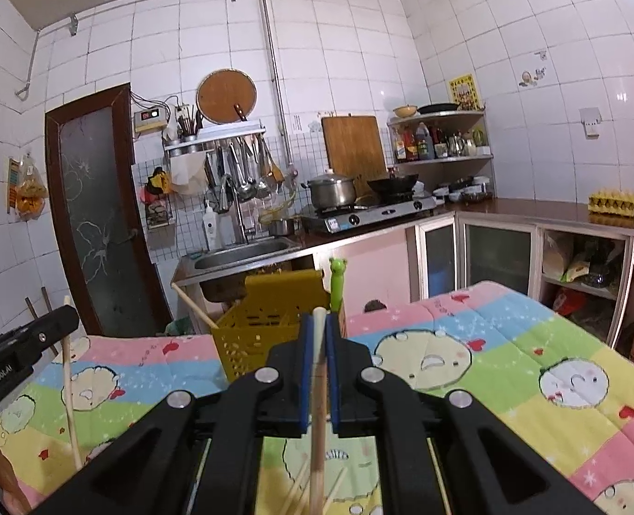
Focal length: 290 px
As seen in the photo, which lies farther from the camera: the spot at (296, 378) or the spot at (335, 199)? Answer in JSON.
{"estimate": "spot at (335, 199)"}
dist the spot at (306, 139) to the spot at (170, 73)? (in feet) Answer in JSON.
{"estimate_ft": 3.3}
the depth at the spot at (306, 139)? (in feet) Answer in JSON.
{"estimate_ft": 5.6}
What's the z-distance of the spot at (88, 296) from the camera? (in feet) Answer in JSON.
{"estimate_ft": 4.5}
